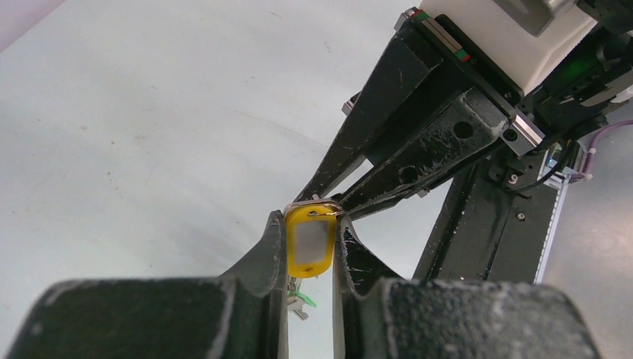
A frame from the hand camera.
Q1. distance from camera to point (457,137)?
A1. 0.132 metres

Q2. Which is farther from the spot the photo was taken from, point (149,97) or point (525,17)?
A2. point (149,97)

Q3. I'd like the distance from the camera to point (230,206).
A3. 0.435 metres

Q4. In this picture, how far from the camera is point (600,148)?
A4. 0.501 metres

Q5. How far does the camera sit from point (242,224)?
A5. 0.427 metres

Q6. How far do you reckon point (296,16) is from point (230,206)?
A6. 0.356 metres

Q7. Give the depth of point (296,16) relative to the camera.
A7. 0.562 metres

